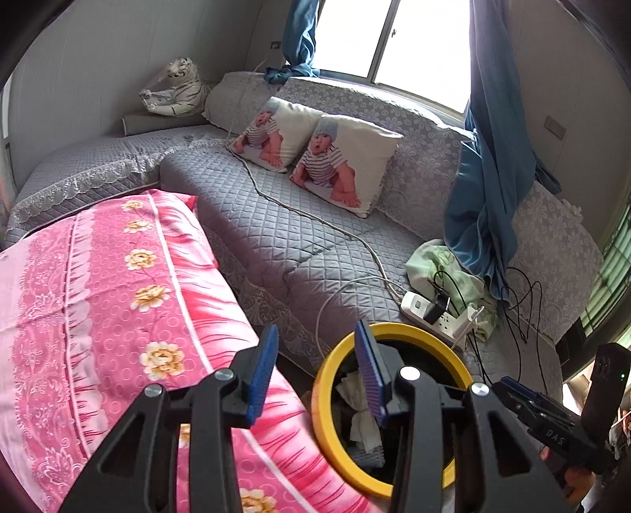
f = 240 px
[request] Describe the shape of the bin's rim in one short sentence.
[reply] The bin's rim is round.
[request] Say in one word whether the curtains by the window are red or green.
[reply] Blue
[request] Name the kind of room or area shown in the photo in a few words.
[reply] a living room seating area
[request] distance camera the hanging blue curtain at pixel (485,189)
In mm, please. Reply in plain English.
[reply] The hanging blue curtain at pixel (485,189) sits about 659 millimeters away.
